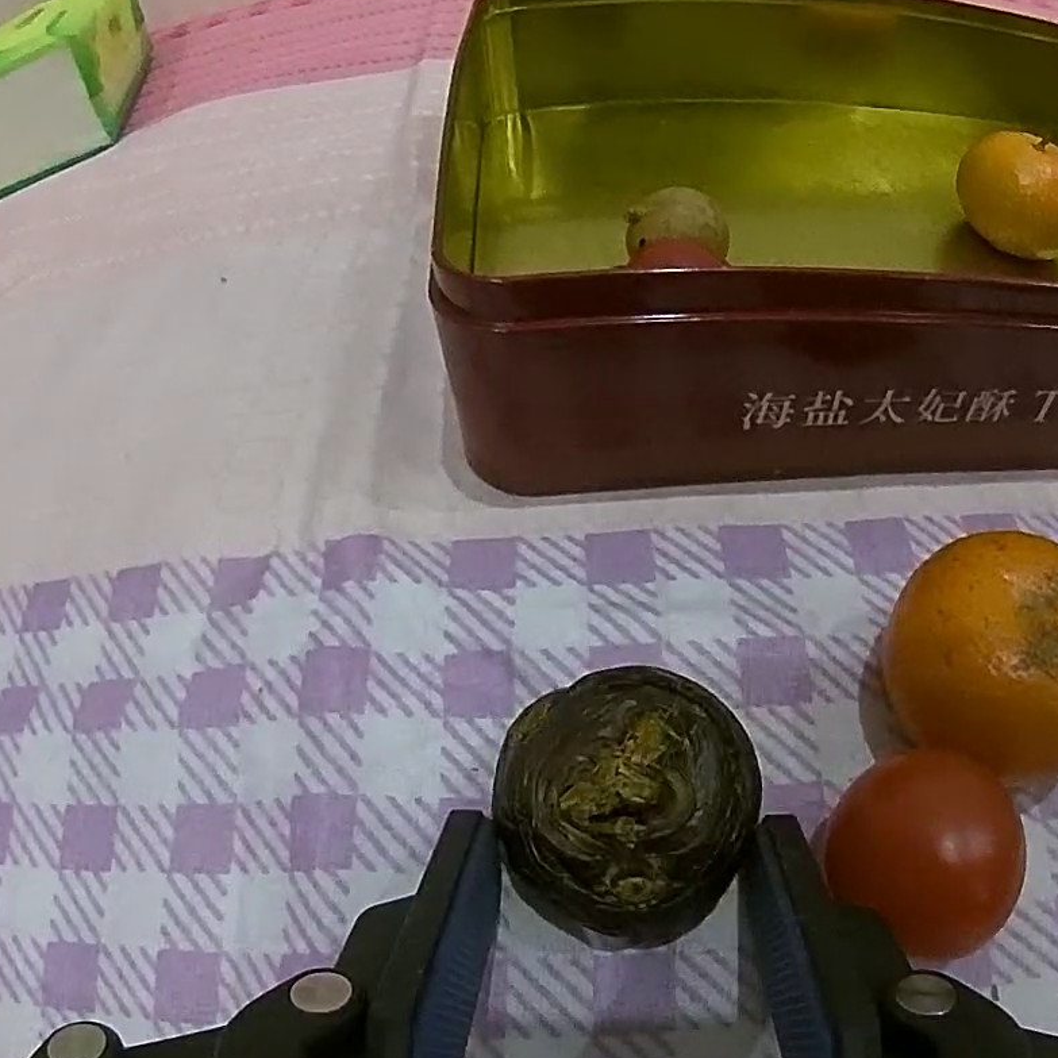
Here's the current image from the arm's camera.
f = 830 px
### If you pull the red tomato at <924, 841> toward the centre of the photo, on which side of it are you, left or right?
left

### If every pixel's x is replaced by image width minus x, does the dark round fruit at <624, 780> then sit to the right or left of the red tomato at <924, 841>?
right

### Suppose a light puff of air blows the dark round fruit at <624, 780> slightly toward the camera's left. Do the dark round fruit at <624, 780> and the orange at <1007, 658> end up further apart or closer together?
further apart

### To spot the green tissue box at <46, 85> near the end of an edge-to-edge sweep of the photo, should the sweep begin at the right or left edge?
right

